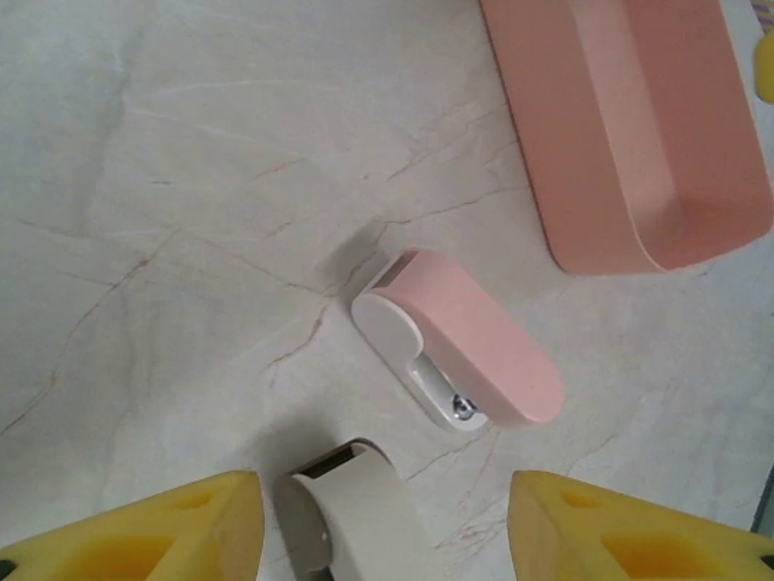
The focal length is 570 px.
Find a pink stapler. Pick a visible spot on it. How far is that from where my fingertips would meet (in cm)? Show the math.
Where the fingertips would meet: pixel (386, 502), depth: about 9.3 cm
Pink stapler: pixel (472, 367), depth: about 16.5 cm
Forward = object depth - fingertip depth = 16.5 - 9.3 = 7.2 cm
Right of the fingertips: about 2.5 cm
Down from the fingertips: about -1.2 cm
Straight-line distance = sqrt(forward^2 + right^2 + down^2) = sqrt(7.2^2 + 2.5^2 + (-1.2)^2) = 7.7 cm
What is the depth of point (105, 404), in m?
0.141
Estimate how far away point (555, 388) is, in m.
0.174
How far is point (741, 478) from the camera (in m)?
0.306
